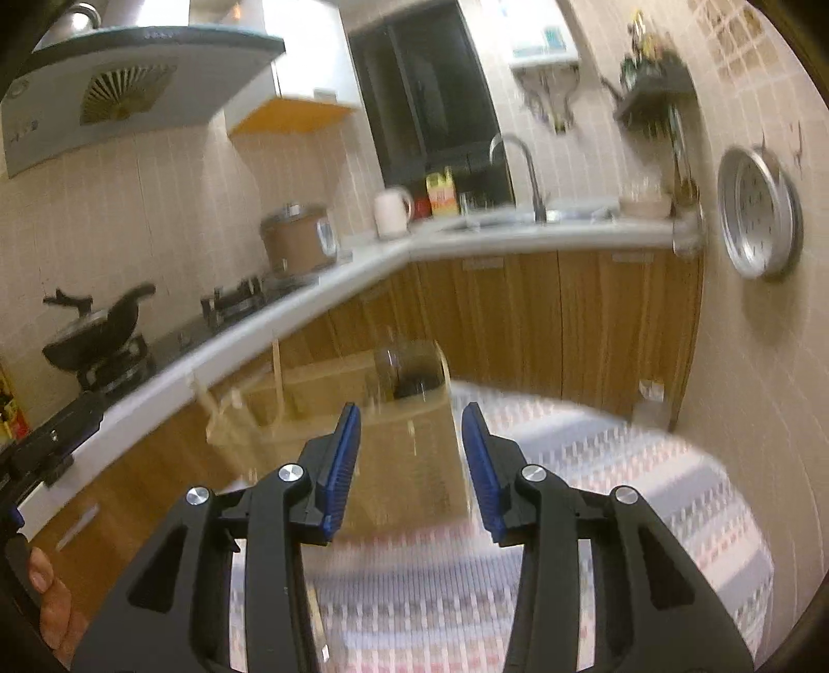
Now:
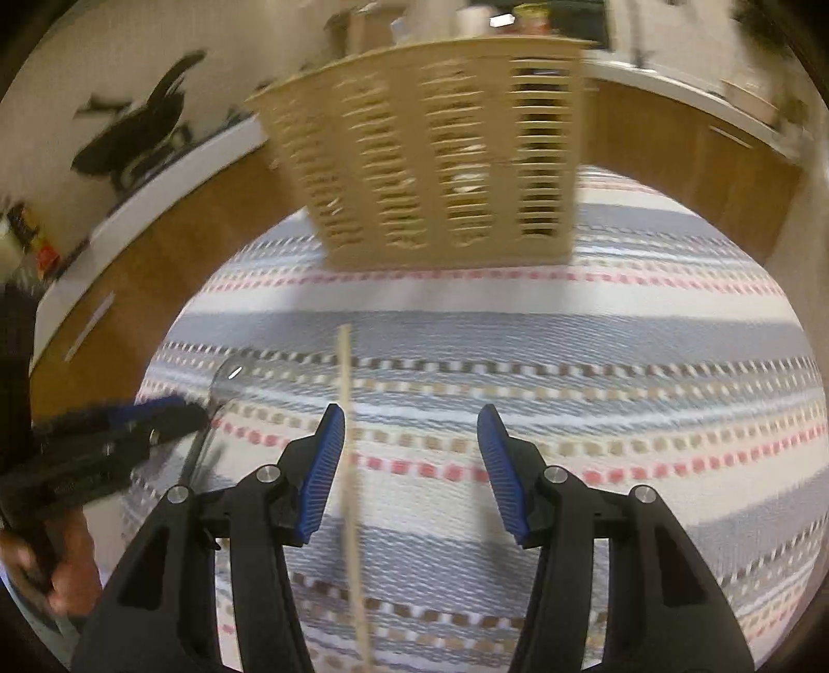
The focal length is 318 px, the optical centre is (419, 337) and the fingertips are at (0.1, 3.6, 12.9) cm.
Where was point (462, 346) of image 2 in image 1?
[395, 593]
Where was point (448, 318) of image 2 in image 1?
[382, 574]
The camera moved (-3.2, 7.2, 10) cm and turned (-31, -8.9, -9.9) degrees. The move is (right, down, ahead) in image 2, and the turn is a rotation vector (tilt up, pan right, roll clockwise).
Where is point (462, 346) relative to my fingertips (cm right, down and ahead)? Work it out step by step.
Match in image 1: (395, 593)
Lens distortion: too large to triangulate
Depth ≈ 18.1 cm
Right of the camera = (x - centre x) × depth / focal length = (462 - 419) × 18.1 / 318 = 2.4 cm
Down from the camera = (y - centre y) × depth / focal length = (346 - 337) × 18.1 / 318 = 0.5 cm
Offset = (right, down, depth) - fingertips = (2.4, 0.5, 18.1) - (0.1, 3.6, 12.9) = (2.3, -3.1, 5.2) cm
Between the fingers? no
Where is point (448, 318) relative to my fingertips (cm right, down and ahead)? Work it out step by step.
Match in image 1: (382, 574)
Lens distortion: too large to triangulate
Depth ≈ 19.6 cm
Right of the camera = (x - centre x) × depth / focal length = (448 - 419) × 19.6 / 318 = 1.8 cm
Down from the camera = (y - centre y) × depth / focal length = (318 - 337) × 19.6 / 318 = -1.2 cm
Offset = (right, down, depth) - fingertips = (1.8, -1.2, 19.6) - (0.1, 3.6, 12.9) = (1.7, -4.8, 6.7) cm
Between the fingers? no
